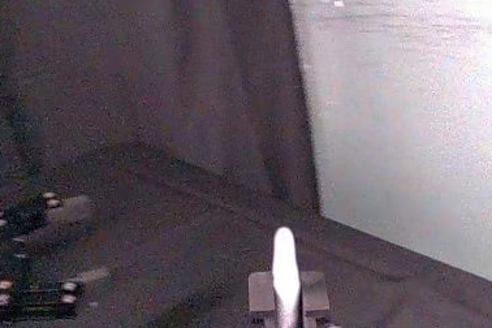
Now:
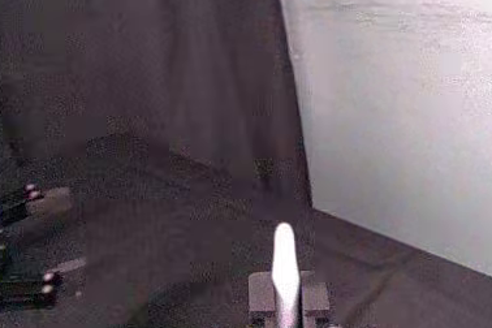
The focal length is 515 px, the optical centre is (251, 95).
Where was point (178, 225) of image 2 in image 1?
[193, 234]
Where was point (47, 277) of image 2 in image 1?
[67, 287]
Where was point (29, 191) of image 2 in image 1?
[47, 199]
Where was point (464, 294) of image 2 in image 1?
[486, 307]
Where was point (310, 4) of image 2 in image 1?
[322, 14]
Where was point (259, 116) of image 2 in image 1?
[268, 125]
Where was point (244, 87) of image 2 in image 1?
[253, 96]
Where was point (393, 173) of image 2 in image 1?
[403, 184]
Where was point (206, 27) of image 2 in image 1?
[217, 36]
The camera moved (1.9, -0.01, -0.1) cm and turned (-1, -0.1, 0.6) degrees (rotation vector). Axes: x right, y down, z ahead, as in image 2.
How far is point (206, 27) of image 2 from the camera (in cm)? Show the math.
Match in image 1: (217, 36)
Lens distortion: small
With the camera's turn undone = (217, 36) rotated by (1, 0.1, -0.6) degrees = (217, 27)
Parallax in x = 217 - 206 = 11 px
Pixels from centre = 217 - 251 = -34 px
Depth = (focal length * move right - pixels from centre * move ahead) / parallax = (515 * 1.9 - (-34) * (-0.1)) / 11 = (978.5 - 3.4) / 11 = 975.1 / 11 = 88.6 cm
